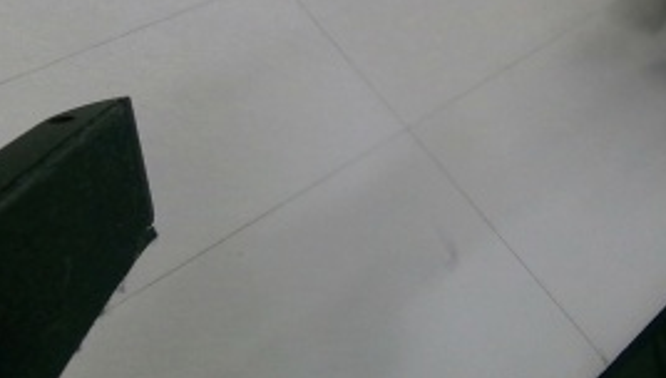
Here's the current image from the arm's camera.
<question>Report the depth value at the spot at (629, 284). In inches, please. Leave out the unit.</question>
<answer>7.4</answer>
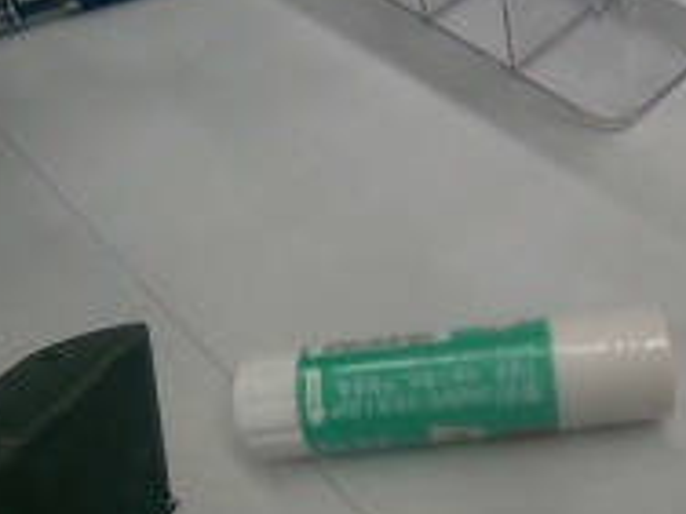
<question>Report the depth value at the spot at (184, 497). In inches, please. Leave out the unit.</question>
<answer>7.7</answer>
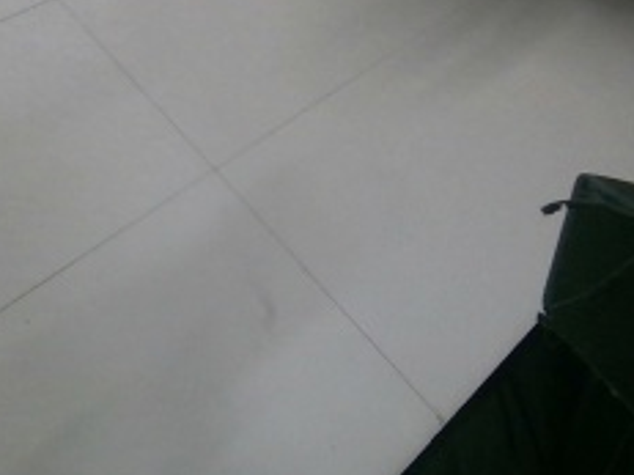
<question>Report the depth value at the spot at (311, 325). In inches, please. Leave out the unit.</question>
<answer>7.3</answer>
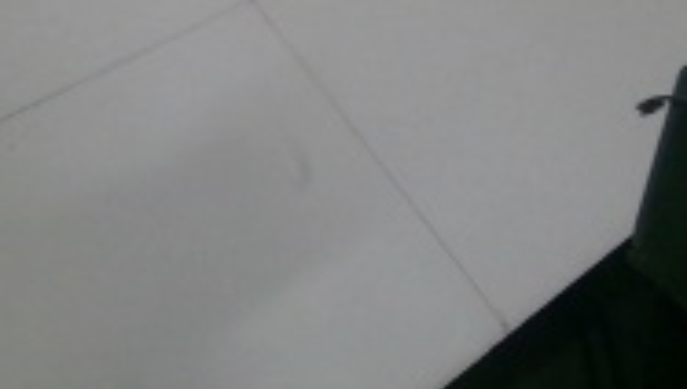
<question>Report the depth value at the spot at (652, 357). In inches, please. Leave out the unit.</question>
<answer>10.2</answer>
